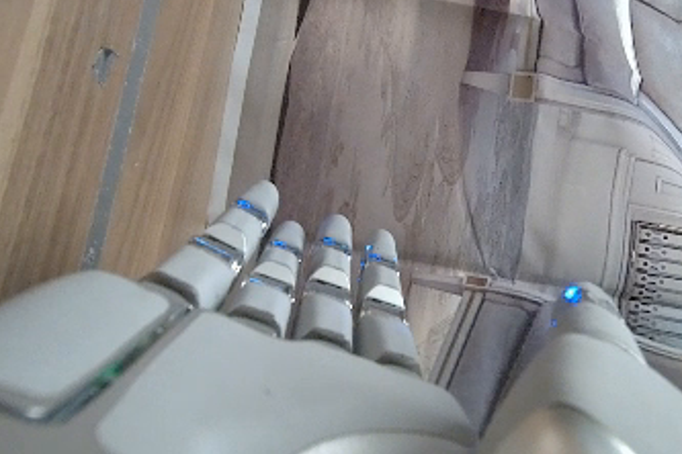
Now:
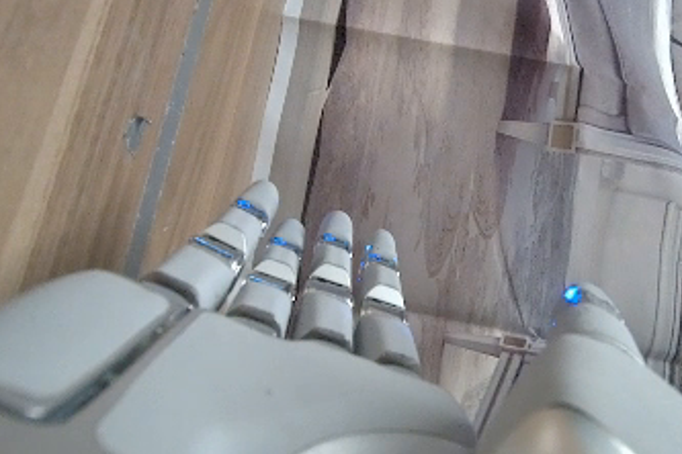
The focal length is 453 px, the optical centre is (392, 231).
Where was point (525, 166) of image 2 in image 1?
[487, 115]
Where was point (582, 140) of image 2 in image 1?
[541, 90]
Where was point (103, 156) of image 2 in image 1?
[74, 83]
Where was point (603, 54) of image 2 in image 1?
[563, 7]
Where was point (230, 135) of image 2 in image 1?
[198, 81]
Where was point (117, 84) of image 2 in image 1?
[85, 14]
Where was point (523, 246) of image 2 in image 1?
[485, 191]
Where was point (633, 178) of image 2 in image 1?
[589, 127]
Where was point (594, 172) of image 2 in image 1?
[552, 121]
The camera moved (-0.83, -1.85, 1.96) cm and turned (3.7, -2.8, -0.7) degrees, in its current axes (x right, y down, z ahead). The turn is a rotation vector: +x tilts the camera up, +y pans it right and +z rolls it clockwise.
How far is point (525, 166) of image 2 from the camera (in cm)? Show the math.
Same point in image 1: (487, 115)
Lens distortion: small, but non-square pixels can throw off triangulation
Depth: about 42.1 cm
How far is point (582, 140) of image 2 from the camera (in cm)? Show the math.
Same point in image 1: (541, 90)
Lens distortion: small, but non-square pixels can throw off triangulation
Depth: about 42.3 cm
